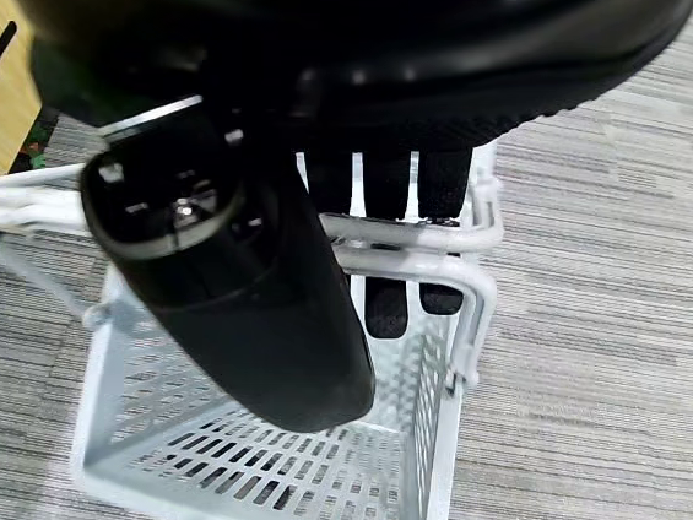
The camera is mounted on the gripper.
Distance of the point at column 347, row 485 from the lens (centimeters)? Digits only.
28.7
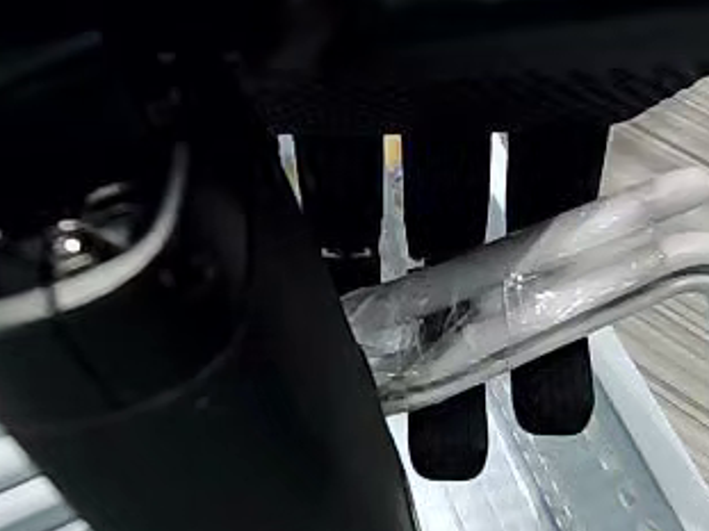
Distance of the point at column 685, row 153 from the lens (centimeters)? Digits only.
90.3
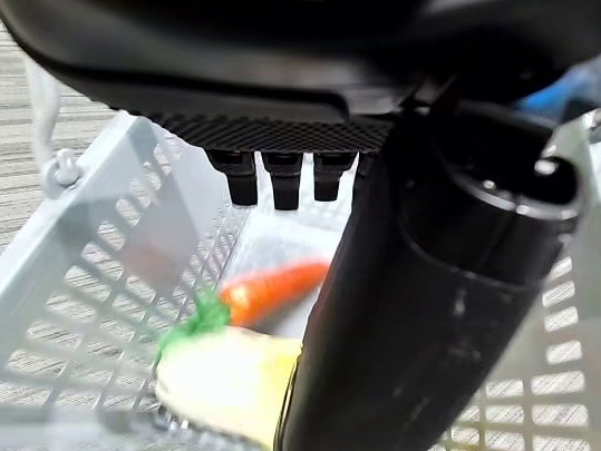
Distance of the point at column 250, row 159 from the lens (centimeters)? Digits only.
14.1
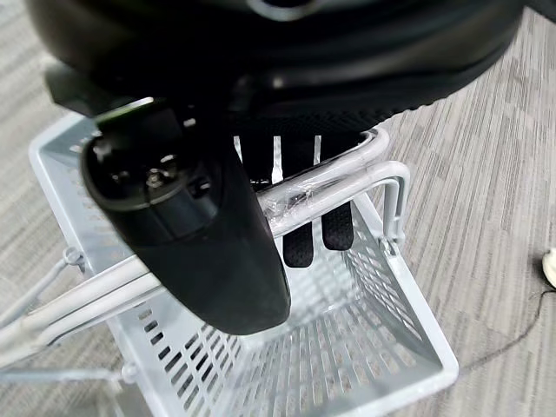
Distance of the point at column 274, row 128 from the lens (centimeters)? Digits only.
6.8
